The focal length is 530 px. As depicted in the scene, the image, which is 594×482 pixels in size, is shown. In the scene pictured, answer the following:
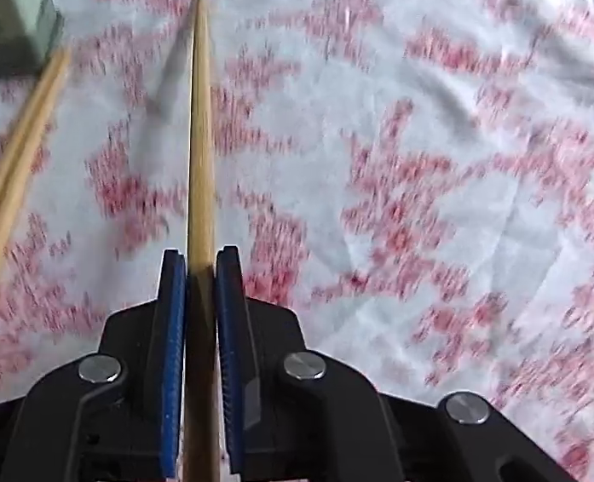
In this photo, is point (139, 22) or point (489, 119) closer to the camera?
point (489, 119)

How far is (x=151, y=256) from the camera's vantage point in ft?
0.567

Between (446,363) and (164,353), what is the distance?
3.81 inches

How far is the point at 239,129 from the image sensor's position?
0.207m

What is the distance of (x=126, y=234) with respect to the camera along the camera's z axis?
0.581ft

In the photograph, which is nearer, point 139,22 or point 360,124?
point 360,124

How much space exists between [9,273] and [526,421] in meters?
0.176

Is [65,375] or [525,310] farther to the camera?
[525,310]

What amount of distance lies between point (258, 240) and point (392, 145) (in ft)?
0.223

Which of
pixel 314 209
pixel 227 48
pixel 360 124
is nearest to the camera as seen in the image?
pixel 314 209

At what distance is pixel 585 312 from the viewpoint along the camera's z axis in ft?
0.530

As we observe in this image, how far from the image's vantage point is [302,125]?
20.9 centimetres

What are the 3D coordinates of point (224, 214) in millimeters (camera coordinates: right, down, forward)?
(-25, -9, 183)

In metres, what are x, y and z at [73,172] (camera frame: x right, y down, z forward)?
(-0.087, -0.025, 0.192)

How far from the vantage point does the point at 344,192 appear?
189 millimetres

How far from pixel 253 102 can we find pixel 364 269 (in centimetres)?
9.0

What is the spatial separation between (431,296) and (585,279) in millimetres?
60

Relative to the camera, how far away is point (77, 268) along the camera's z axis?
0.169 metres

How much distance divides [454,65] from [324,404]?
20.0cm

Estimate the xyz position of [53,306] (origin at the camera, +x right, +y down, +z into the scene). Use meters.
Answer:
(-0.079, 0.024, 0.160)

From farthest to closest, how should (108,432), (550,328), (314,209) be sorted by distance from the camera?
(314,209) → (550,328) → (108,432)

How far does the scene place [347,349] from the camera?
157 mm

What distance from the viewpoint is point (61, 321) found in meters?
0.157
